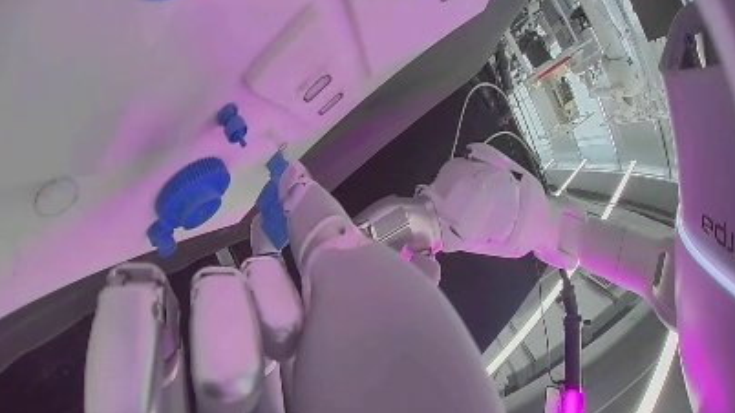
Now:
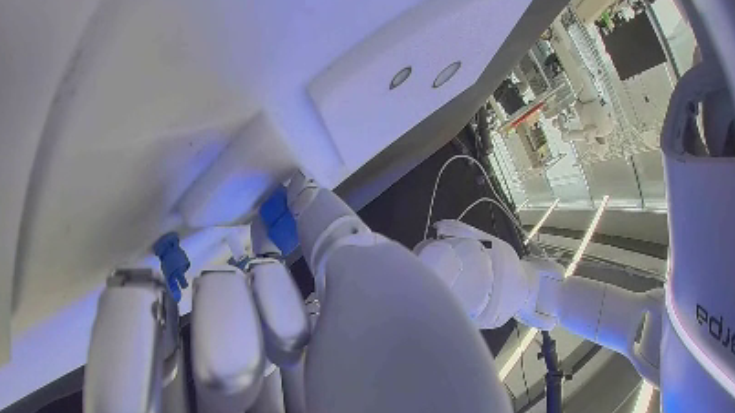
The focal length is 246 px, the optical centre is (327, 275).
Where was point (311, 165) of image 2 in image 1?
[343, 64]
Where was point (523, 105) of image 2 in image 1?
[550, 58]
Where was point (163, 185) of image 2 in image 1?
[237, 49]
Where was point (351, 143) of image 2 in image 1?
[376, 45]
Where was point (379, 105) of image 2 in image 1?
[396, 10]
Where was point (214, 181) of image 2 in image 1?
[274, 52]
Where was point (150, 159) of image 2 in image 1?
[235, 21]
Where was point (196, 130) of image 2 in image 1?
[267, 5]
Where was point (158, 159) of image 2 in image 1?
[239, 23]
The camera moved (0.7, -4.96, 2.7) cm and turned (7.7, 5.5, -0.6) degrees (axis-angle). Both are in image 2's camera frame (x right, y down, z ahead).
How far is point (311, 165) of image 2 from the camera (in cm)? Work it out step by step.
Same point in image 1: (343, 64)
Lens distortion: too large to triangulate
Depth by eye ≈ 14.8 cm
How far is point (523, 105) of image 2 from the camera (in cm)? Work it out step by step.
Same point in image 1: (550, 58)
Lens distortion: too large to triangulate
Depth by eye ≈ 200.2 cm
